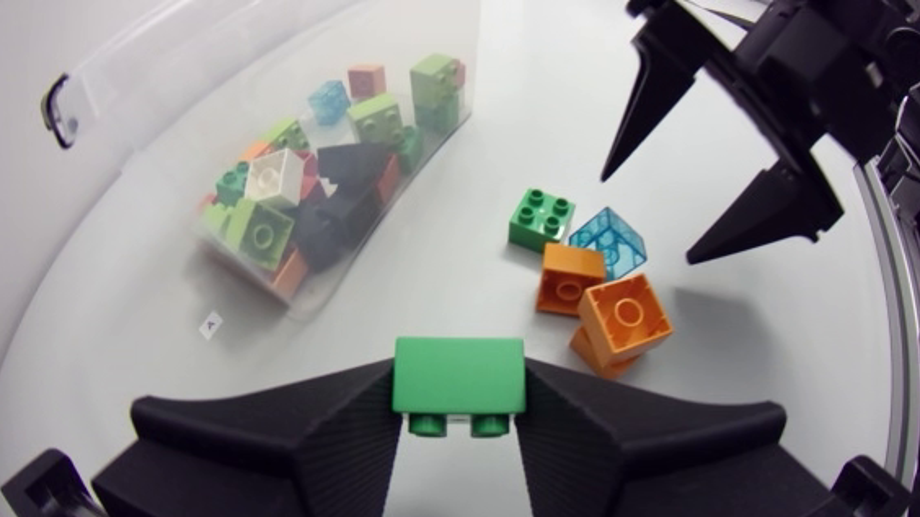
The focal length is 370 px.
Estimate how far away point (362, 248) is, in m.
0.23
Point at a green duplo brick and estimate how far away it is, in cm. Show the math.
Position in the image: (457, 374)
Edge pixels: (393, 387), (524, 387)
Size in the image = 524 - 393 = 131 px
True size ≈ 3.0 cm
Depth = focal length * true size / size in the image = 370 * 3.0 / 131 = 8.5 cm
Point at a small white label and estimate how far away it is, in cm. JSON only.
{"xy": [214, 320], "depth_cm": 20.8}
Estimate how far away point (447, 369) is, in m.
0.08
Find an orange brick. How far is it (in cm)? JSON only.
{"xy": [573, 266], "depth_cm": 17.2}
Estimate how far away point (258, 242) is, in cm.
14.6
